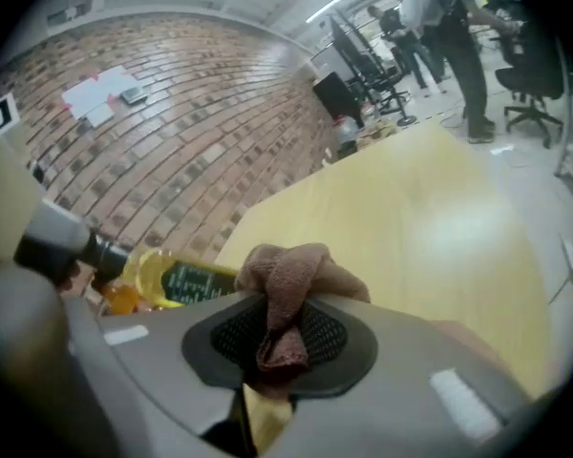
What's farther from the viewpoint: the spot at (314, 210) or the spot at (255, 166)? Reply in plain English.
I'd go with the spot at (255, 166).

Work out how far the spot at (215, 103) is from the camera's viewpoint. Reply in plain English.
The camera is 0.513m from the spot at (215, 103).

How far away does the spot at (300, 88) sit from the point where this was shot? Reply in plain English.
Somewhere near 1.240m.

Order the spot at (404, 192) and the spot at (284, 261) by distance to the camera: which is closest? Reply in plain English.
the spot at (284, 261)

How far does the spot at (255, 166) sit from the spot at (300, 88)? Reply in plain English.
It comes to 1.492m.

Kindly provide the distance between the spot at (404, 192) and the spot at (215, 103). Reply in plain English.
It comes to 0.837m.

